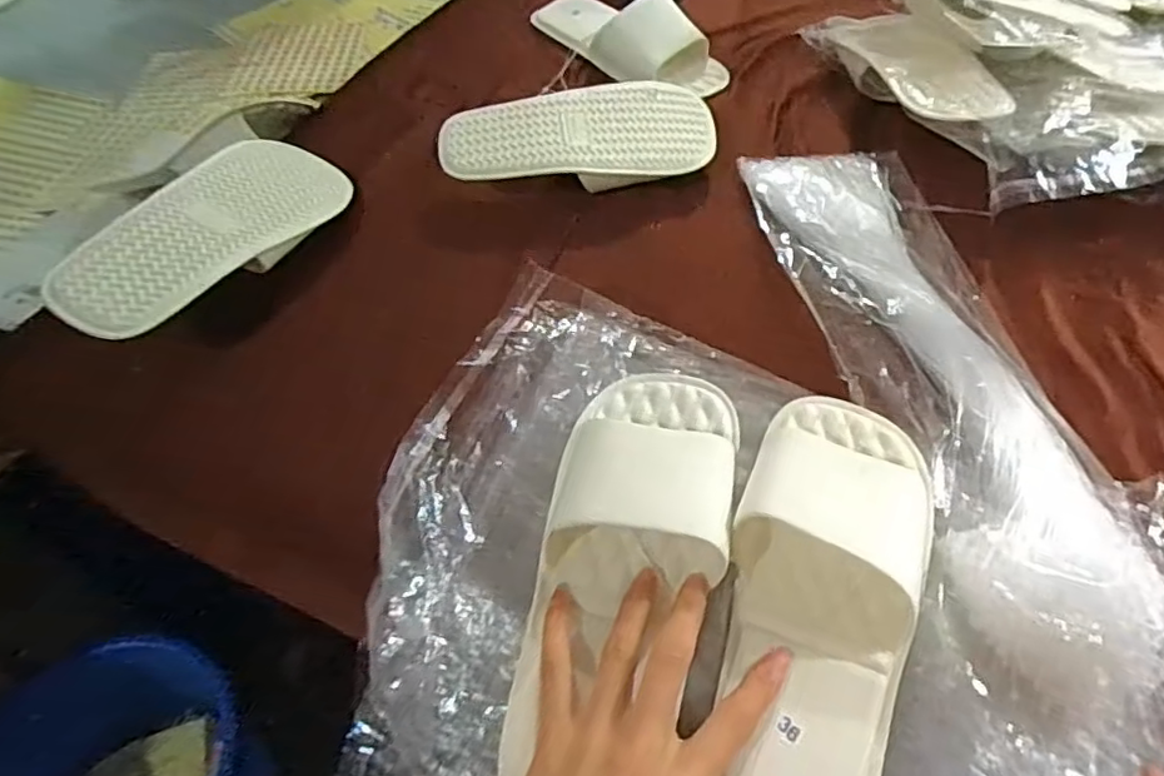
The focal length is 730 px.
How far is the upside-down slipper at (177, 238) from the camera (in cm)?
52.1
